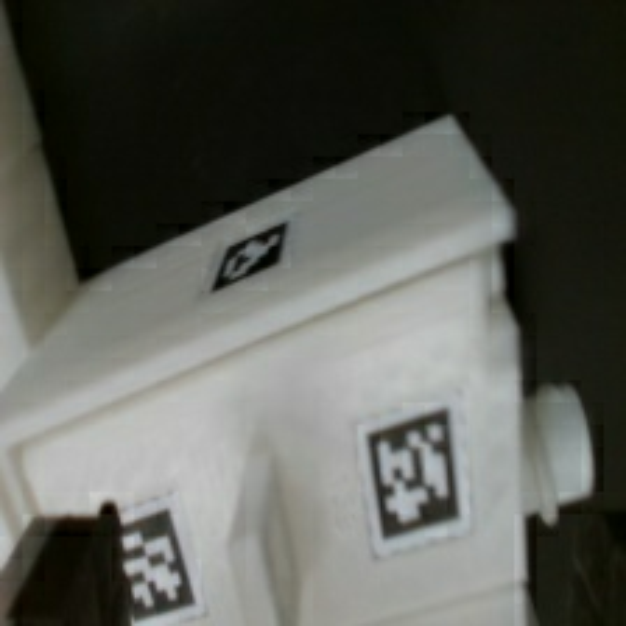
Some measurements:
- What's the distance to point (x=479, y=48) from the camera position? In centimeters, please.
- about 13.9 cm
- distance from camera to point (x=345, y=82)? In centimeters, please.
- about 14.3 cm
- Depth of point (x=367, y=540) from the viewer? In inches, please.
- about 4.6 in
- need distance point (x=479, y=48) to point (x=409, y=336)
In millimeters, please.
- about 69 mm
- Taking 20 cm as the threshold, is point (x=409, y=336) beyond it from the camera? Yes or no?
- no
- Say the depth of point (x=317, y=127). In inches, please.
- about 5.8 in
